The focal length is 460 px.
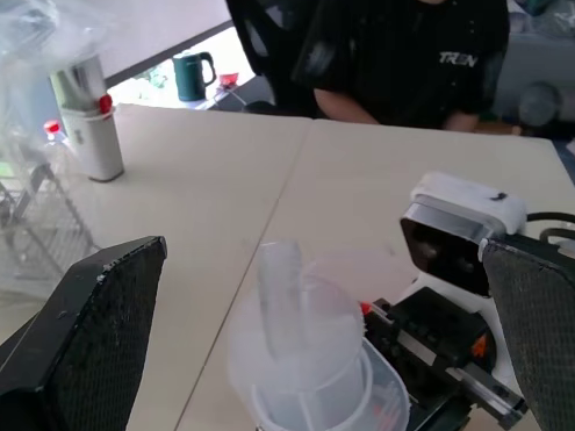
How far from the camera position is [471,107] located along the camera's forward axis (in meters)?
1.04

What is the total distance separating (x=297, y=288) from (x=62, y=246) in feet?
1.08

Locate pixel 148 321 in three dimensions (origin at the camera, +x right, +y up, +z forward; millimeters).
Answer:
(-27, -20, 88)

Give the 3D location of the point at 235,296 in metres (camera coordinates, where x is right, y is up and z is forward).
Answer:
(-0.051, -0.080, 0.447)

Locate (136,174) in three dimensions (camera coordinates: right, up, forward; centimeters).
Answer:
(-20.9, 5.6, 63.2)

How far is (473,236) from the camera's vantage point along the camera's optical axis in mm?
183

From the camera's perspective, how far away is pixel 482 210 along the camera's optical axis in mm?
186

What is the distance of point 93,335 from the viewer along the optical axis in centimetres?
6.7

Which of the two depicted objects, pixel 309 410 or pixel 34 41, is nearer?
pixel 309 410

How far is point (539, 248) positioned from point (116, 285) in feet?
0.25

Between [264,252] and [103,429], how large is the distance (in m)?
0.08

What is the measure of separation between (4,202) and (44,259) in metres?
0.06

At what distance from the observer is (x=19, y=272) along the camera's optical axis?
362 millimetres

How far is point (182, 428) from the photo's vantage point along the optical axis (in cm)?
33.8

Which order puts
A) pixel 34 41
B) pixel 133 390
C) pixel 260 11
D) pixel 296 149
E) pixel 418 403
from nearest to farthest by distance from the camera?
1. pixel 133 390
2. pixel 418 403
3. pixel 34 41
4. pixel 296 149
5. pixel 260 11

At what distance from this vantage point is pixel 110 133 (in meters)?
0.60

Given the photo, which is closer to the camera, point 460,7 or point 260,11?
point 460,7

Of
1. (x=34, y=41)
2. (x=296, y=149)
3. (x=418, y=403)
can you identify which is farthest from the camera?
(x=296, y=149)

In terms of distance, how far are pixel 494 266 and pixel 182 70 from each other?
164.4 centimetres

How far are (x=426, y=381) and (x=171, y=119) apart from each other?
69.5 cm

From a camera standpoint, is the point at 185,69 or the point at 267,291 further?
the point at 185,69

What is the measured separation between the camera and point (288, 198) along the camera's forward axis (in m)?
0.59

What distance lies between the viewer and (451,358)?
0.20 metres
